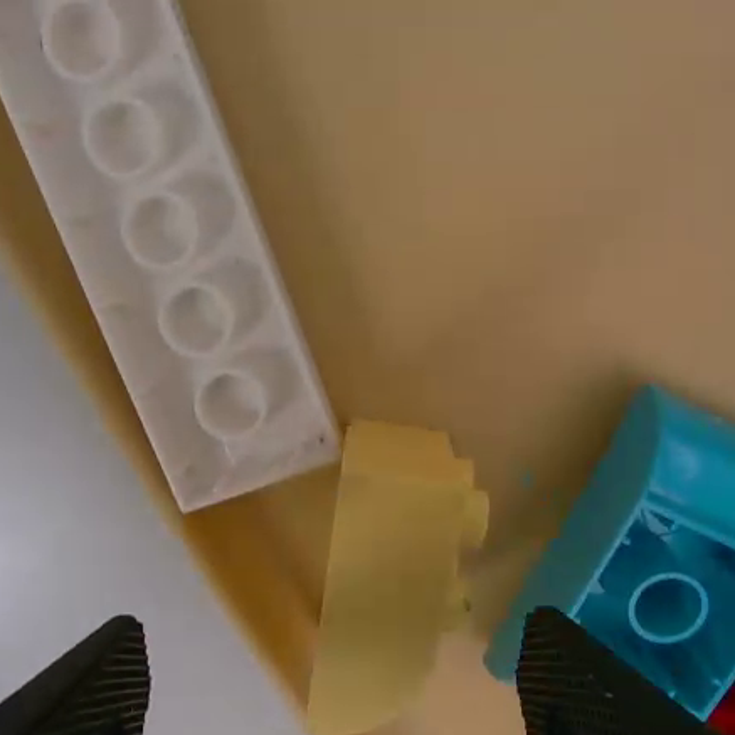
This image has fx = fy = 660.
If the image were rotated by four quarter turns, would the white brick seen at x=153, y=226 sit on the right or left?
left
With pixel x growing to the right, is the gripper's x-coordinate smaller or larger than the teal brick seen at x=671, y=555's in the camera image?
smaller
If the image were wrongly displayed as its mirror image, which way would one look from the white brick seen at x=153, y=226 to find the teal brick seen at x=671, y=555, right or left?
left
